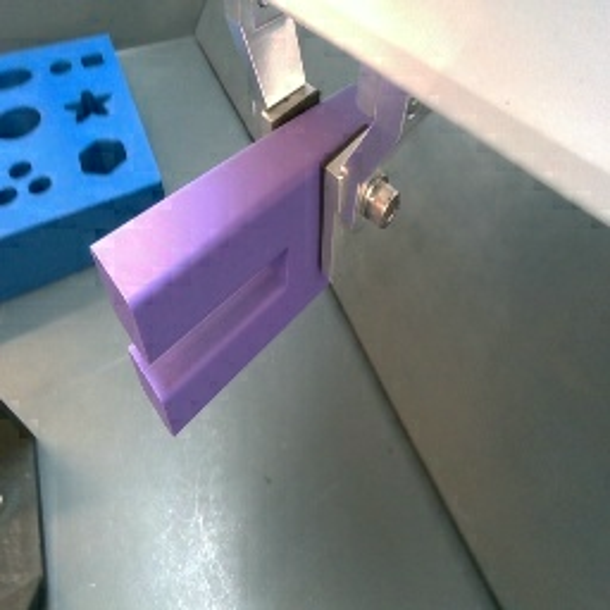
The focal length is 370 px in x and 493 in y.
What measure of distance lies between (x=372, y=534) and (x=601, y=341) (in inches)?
6.49

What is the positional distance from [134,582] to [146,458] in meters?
0.060

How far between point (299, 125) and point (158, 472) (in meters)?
0.214

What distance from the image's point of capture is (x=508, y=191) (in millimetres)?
251

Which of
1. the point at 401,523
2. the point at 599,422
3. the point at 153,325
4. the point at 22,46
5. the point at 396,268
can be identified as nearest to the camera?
the point at 153,325

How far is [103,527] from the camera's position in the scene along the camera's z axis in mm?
244

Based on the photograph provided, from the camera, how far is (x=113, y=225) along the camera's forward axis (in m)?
0.330

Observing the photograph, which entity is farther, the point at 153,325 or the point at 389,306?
the point at 389,306

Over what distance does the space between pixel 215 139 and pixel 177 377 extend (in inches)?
14.67

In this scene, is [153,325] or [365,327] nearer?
[153,325]

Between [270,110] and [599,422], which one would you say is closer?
[270,110]

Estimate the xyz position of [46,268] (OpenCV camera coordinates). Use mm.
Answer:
(-219, -24, 321)

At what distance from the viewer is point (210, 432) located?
279 mm

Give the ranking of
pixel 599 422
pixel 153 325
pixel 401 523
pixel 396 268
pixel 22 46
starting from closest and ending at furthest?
pixel 153 325 → pixel 599 422 → pixel 401 523 → pixel 396 268 → pixel 22 46

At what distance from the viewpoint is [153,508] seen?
251mm

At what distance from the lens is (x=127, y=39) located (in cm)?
52.4

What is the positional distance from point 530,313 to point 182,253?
0.740ft

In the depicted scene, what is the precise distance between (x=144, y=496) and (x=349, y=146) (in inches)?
8.96

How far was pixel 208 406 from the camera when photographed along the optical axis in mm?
288

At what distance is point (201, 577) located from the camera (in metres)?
0.234

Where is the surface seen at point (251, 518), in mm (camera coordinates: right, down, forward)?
(-32, 109, 253)

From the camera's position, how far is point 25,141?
1.122 feet

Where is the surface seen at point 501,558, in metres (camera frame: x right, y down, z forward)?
(0.129, 0.120, 0.232)
